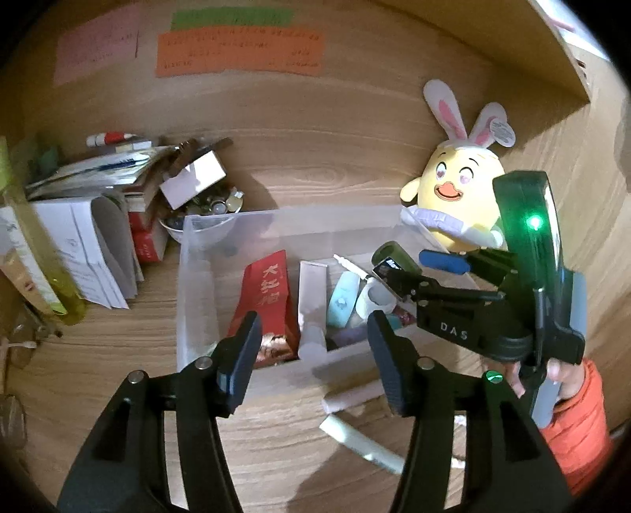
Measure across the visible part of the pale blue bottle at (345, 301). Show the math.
Actual span ≈ 2.6 cm
Edge pixels: (330, 296), (355, 304)
Span in pixels = √((355 - 330)² + (304 - 296)²) = 26 px
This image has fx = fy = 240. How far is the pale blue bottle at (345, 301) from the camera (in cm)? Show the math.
Distance from the camera = focal length × actual span / span in pixels = 240 × 2.6 / 26 = 24.0 cm
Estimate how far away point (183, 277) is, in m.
0.157
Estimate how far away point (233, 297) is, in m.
0.246
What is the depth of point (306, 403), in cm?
17.6
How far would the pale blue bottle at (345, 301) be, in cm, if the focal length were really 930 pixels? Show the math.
Distance from the camera = focal length × actual span / span in pixels = 930 × 2.6 / 26 = 93.0 cm
